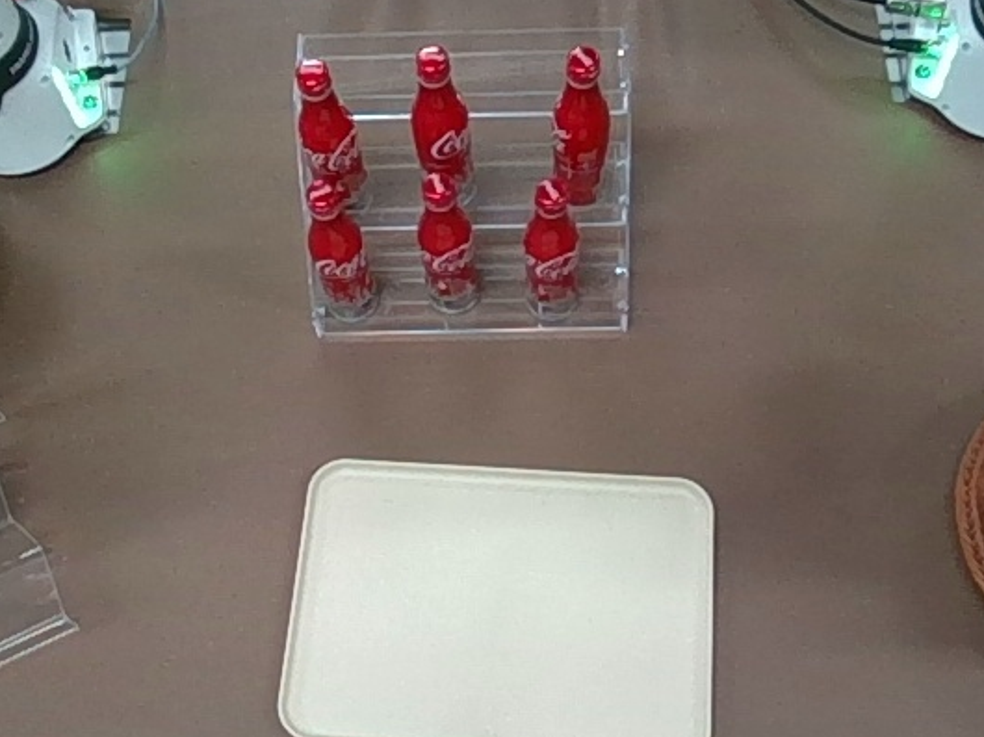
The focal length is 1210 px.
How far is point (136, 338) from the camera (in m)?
1.212
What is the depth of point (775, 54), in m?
1.302
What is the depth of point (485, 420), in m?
1.161
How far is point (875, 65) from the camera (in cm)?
129.7
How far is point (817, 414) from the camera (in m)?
1.147
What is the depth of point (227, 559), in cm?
111.8
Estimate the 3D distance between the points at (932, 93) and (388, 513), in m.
0.714
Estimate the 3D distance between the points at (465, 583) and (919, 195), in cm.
61.3
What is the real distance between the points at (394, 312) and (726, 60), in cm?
46.0
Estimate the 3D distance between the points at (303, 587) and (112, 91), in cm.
62.2
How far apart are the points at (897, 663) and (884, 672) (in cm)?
1.4
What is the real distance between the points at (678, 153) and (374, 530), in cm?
50.9
